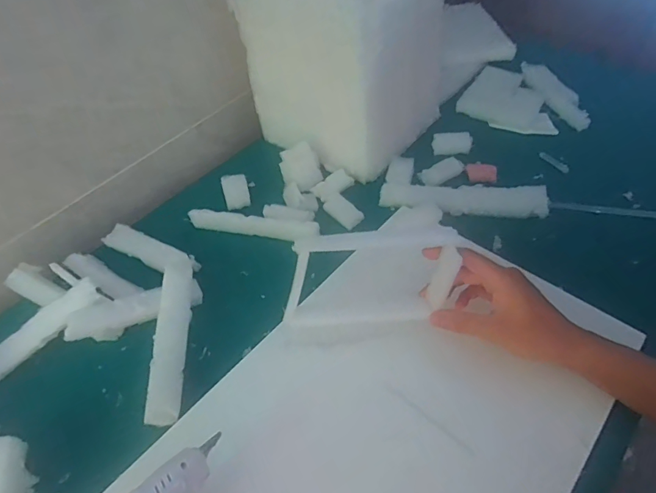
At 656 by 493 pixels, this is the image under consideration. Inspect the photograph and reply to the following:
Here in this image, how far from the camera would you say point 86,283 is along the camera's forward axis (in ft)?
1.582

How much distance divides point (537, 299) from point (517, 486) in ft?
0.526

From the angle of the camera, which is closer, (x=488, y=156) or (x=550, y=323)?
(x=550, y=323)

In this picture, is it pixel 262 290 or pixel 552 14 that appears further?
pixel 552 14

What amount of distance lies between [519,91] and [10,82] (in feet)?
2.365

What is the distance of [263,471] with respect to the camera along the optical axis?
388 millimetres

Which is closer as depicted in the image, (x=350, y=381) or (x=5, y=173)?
(x=350, y=381)

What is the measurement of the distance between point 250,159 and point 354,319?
33.0cm

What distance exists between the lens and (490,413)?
1.301ft

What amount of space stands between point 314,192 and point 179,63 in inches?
10.40

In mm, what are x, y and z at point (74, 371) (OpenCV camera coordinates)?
(-271, 133, 470)

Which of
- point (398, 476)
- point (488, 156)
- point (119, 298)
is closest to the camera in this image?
point (398, 476)

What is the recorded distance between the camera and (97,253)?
22.63 inches

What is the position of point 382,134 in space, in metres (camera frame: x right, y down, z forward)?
(0.073, -0.152, 0.586)

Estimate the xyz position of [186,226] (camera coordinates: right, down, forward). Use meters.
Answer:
(-0.190, -0.027, 0.589)

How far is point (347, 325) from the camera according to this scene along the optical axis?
45.5 centimetres

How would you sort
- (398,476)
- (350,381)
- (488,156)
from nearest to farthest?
(398,476) → (350,381) → (488,156)

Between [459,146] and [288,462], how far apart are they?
484mm

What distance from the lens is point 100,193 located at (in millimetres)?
605

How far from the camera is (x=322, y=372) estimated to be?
0.434m

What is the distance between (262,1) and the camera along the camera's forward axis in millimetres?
524

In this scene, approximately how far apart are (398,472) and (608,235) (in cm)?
40.4

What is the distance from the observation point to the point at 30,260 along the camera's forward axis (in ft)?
1.863
